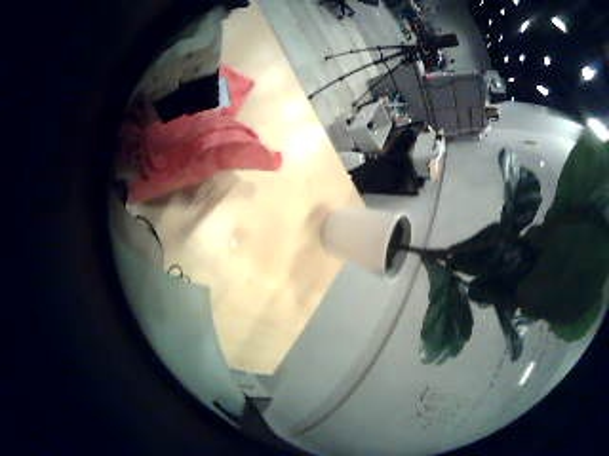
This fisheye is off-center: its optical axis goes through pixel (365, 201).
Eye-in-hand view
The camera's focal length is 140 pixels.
closer one (the point at (394,92), the point at (244,213)):
the point at (244,213)
the point at (394,107) / the point at (244,213) distance:
5 ft
the point at (330,316) ↔ the point at (419,95) distance:
7 ft
